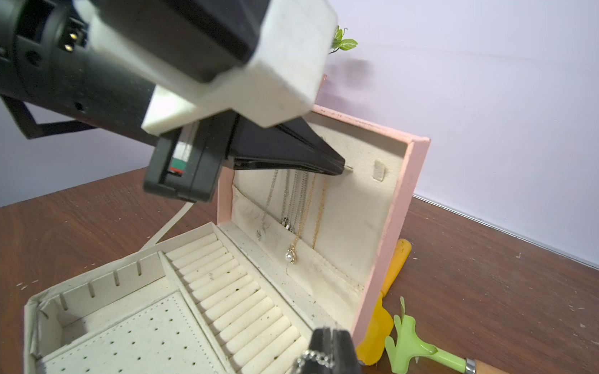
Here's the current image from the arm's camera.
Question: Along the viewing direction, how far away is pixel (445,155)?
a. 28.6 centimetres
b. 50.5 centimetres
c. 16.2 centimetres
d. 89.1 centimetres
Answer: b. 50.5 centimetres

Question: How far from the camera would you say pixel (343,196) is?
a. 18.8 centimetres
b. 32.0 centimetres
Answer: a. 18.8 centimetres

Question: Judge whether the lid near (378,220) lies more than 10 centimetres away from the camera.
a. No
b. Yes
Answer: b. Yes

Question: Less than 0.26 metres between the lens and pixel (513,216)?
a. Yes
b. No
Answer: b. No

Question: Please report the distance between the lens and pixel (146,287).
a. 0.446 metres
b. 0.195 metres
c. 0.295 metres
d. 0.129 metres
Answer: c. 0.295 metres

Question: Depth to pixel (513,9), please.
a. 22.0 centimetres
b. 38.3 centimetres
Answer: b. 38.3 centimetres

